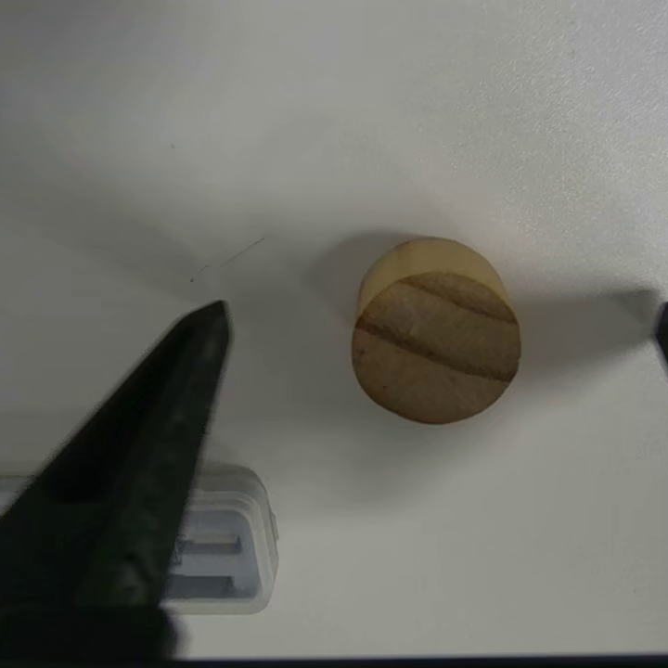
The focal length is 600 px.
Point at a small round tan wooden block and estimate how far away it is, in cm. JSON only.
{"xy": [437, 337], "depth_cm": 11.1}
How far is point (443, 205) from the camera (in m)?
0.122
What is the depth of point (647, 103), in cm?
11.3
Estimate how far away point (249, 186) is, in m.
0.121
